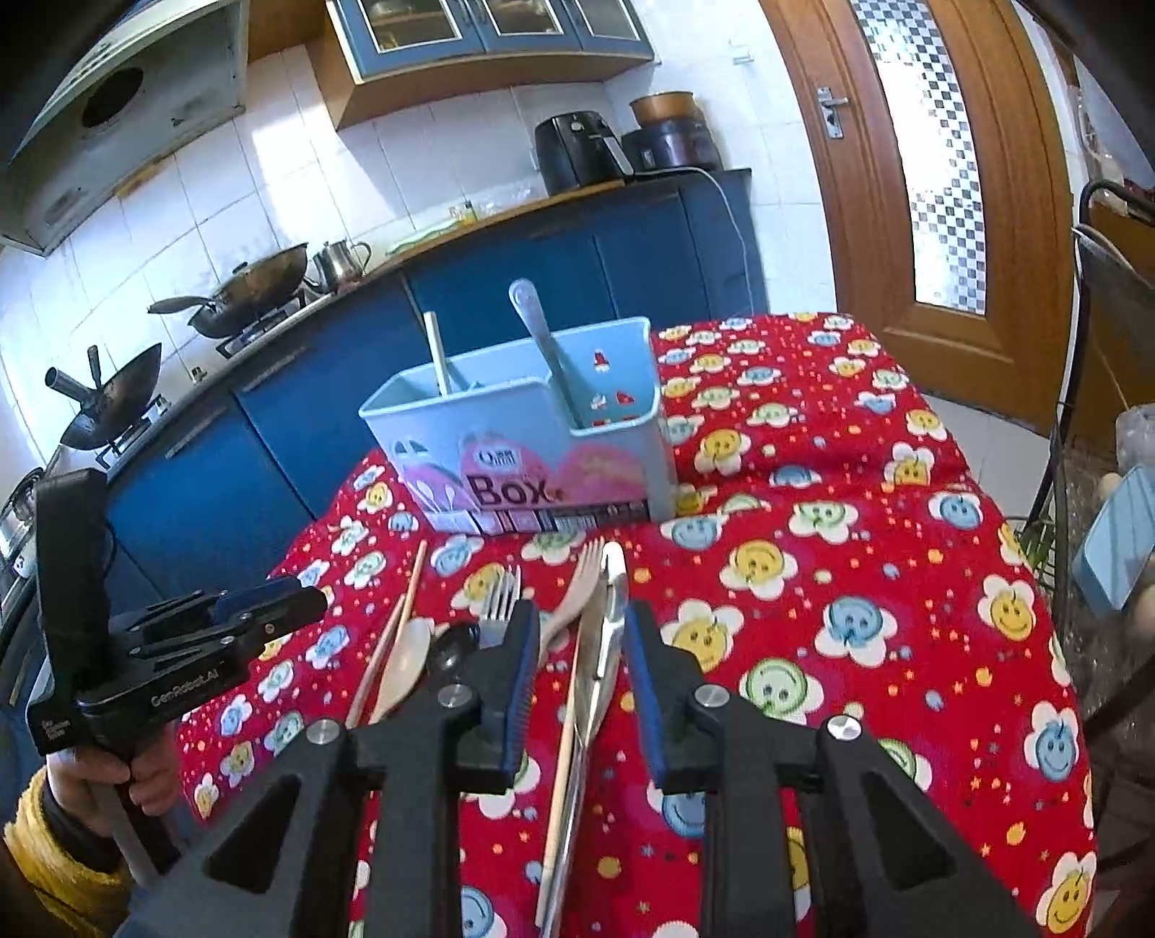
Given the blue utensil box at 491,457 and the chopstick at 419,561, return the one closer to the camera.
The blue utensil box is nearer the lens.
The blue utensil box at 491,457 less wide than 70 mm? (yes/no)
no
